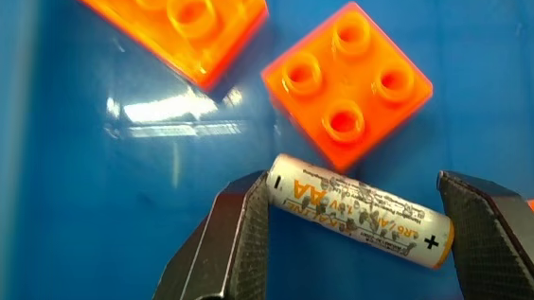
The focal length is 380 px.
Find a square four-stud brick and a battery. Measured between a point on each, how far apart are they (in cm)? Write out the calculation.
Square four-stud brick: at (346, 83), depth ≈ 9.6 cm
Battery: at (357, 222), depth ≈ 9.5 cm
Offset across the image ≈ 3.6 cm
Depth offset = 9.6 − 9.5 = 0.1 cm
Straight-line distance = √(offset across the image² + depth offset²) = √(3.6² + 0.1²) = 3.6 cm
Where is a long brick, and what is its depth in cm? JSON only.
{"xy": [152, 2], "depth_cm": 9.8}
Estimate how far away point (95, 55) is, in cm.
11.1
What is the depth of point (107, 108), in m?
0.110
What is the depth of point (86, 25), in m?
0.112
